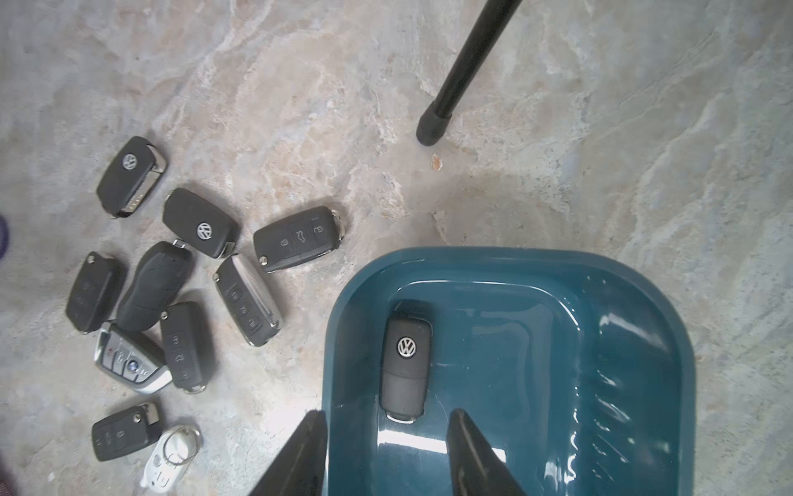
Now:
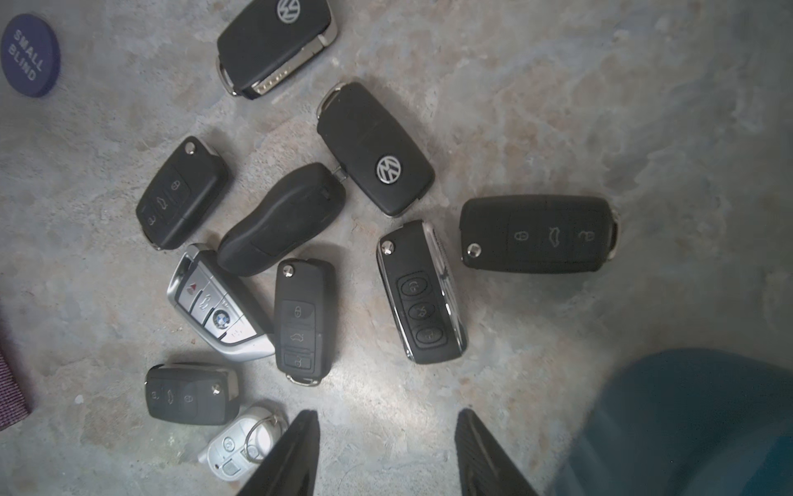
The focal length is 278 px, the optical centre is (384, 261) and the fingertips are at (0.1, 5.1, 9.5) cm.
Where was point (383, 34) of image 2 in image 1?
[193, 155]
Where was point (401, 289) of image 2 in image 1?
[229, 300]
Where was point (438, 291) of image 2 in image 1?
[248, 293]
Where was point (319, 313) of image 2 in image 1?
[189, 335]
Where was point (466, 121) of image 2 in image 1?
[250, 187]
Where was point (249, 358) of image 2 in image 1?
[158, 387]
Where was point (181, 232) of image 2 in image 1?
[97, 316]
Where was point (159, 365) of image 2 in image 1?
[101, 420]
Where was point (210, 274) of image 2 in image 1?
[120, 337]
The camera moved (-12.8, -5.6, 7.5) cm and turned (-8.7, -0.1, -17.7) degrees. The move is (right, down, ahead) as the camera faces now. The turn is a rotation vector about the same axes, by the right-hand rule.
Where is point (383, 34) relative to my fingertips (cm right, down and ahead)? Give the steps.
Same point in image 1: (193, 155)
Lens distortion: small
Corrected for the turn = (193, 155) rotated by (8.7, 0.1, 17.7) degrees = (228, 44)
Disparity in x = 228 - 383 = -155 px
Pixels from centre = 228 - 384 = -156 px
Depth = (focal length * move right - pixels from centre * move ahead) / disparity = (278 * (-12.8) - (-156) * 7.5) / (-155) = (-3558.4 - (-1170)) / (-155) = -2388.4 / (-155) = 15.4 cm
Right of the camera ≈ -0.1 cm
Down from the camera ≈ -11.8 cm
Offset = (right, down, depth) - fingertips = (-0.1, -11.8, 15.4) - (0.1, 5.1, 9.5) = (-0.2, -16.9, 5.9) cm
Between the fingers? no
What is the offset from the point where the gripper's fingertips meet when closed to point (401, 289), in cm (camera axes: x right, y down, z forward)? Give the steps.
Same point in image 1: (229, 300)
Lens distortion: small
Corrected for the turn = (229, 300) rotated by (8.7, 0.1, 17.7) degrees = (231, 209)
Disparity in x = 231 - 401 = -170 px
Pixels from centre = 231 - 384 = -153 px
Depth = (focal length * move right - pixels from centre * move ahead) / disparity = (278 * (-12.8) - (-153) * 7.5) / (-170) = (-3558.4 - (-1147.5)) / (-170) = -2410.9 / (-170) = 14.2 cm
Right of the camera = (x - centre x) * depth / focal length = (401 - 384) * 14.2 / 278 = 0.9 cm
Down from the camera = (y - centre y) * depth / focal length = (289 - 261) * 14.2 / 278 = 1.4 cm
Offset = (right, down, depth) - fingertips = (0.9, 1.4, 14.2) - (0.1, 5.1, 9.5) = (0.8, -3.7, 4.7) cm
Between the fingers? no
